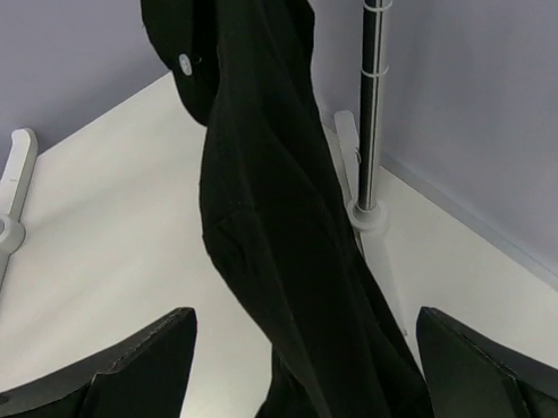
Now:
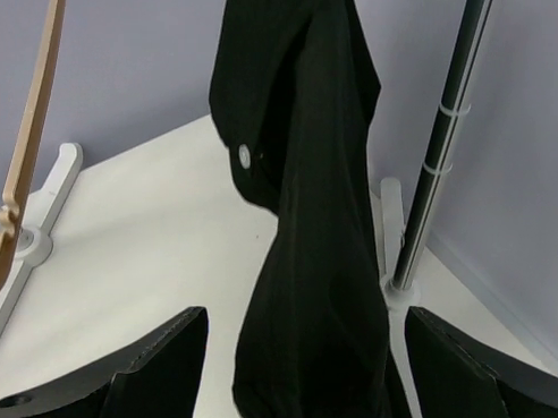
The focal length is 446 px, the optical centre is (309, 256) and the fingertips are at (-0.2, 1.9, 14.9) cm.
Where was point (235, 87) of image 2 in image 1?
out of view
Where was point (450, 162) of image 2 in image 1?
[386, 64]
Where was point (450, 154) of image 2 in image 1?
[384, 54]
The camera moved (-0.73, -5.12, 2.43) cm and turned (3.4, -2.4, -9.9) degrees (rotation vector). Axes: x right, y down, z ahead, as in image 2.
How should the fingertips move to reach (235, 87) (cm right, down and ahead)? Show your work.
Match in image 1: out of view, so can't triangulate
Depth ≈ 21.1 cm
Right of the camera = (x - centre x) * depth / focal length = (235 - 309) * 21.1 / 446 = -3.5 cm
Down from the camera = (y - centre y) * depth / focal length = (87 - 256) * 21.1 / 446 = -8.0 cm
Offset = (right, down, depth) - fingertips = (-3.5, -8.0, 21.1) - (-0.2, 1.9, 14.9) = (-3.3, -9.9, 6.2) cm
Between the fingers? no
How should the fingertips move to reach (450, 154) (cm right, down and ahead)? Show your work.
Match in image 1: (384, 54)
Lens distortion: small
With the camera's turn undone = (384, 54) rotated by (-3.4, 2.4, 9.9) degrees = (432, 100)
Disparity in y = 100 - 154 = -54 px
Pixels from centre = 100 - 256 = -156 px
Depth = (focal length * move down - pixels from centre * move ahead) / disparity = (446 * (-5.12) - (-156) * 2.43) / (-54) = (-2283.52 - (-379.08)) / (-54) = -1904.44 / (-54) = 35.3 cm
Right of the camera = (x - centre x) * depth / focal length = (450 - 309) * 35.3 / 446 = 11.2 cm
Down from the camera = (y - centre y) * depth / focal length = (154 - 256) * 35.3 / 446 = -8.1 cm
Offset = (right, down, depth) - fingertips = (11.2, -8.1, 35.3) - (-0.2, 1.9, 14.9) = (11.4, -10.0, 20.4) cm
Between the fingers? no
